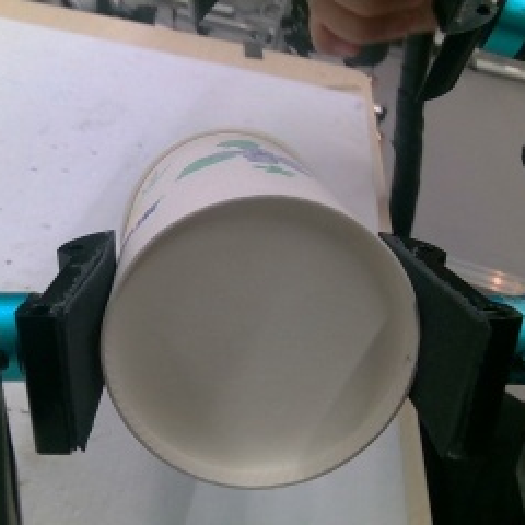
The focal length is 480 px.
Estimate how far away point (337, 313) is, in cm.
8.1
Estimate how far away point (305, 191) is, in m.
0.08
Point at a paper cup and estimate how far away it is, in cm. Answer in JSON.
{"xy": [259, 344], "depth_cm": 8.2}
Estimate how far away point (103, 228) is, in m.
0.27
